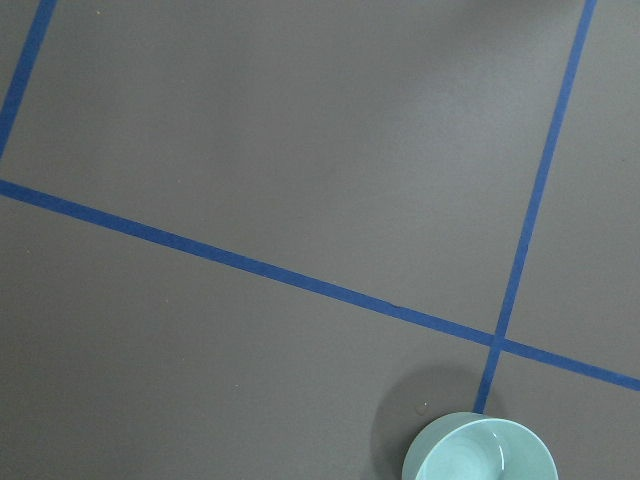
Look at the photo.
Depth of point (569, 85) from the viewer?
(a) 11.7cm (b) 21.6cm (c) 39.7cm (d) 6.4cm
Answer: (c) 39.7cm
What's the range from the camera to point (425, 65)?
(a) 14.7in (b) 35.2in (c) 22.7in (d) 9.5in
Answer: (a) 14.7in
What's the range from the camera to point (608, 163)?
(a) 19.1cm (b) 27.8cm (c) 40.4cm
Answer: (c) 40.4cm
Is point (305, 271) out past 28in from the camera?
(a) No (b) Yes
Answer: (a) No
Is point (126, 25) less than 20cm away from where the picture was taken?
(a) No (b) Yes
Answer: (a) No
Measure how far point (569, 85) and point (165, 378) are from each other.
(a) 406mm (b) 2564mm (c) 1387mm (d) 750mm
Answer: (a) 406mm
